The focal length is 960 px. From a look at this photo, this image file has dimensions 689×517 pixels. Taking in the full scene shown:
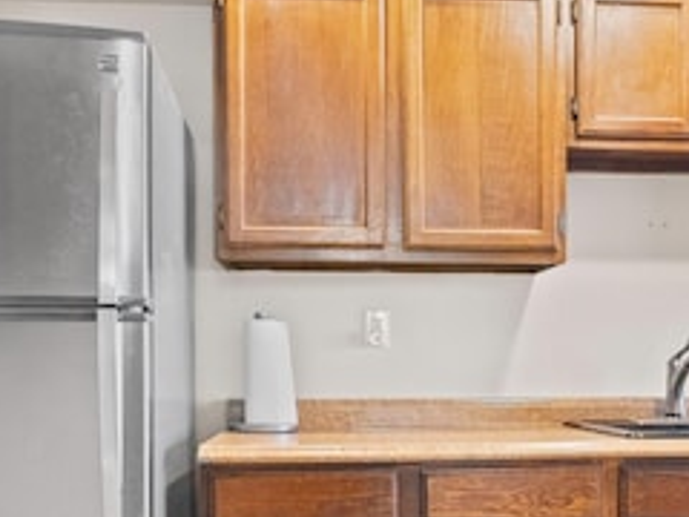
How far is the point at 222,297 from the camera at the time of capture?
9.31 feet

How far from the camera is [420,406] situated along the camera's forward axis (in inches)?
110

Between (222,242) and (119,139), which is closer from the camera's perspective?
(119,139)

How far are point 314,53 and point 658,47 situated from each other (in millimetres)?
930

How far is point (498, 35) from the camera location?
258 cm

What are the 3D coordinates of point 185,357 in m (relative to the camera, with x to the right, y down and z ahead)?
(-0.42, 0.27, 2.57)

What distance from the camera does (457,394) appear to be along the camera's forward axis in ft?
9.25

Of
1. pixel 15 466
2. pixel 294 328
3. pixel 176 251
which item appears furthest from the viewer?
pixel 294 328

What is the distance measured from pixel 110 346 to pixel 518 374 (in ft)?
4.42

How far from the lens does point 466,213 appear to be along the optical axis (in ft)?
8.34

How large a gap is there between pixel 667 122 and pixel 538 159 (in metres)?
0.37

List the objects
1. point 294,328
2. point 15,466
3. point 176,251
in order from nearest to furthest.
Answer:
point 15,466, point 176,251, point 294,328

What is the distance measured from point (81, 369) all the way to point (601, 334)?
1.60 m

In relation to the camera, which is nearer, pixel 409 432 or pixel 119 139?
pixel 119 139

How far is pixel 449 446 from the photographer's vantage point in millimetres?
2181

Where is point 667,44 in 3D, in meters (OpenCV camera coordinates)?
(0.88, -0.57, 2.61)

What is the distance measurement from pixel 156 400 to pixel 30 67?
0.72 m

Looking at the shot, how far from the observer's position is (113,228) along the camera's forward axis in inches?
77.2

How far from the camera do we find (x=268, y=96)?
2534mm

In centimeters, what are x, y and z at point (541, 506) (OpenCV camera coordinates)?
(46, 57, 216)

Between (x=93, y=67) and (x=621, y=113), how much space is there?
139 centimetres

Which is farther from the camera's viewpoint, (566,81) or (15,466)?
(566,81)

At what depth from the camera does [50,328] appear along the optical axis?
1.93 m
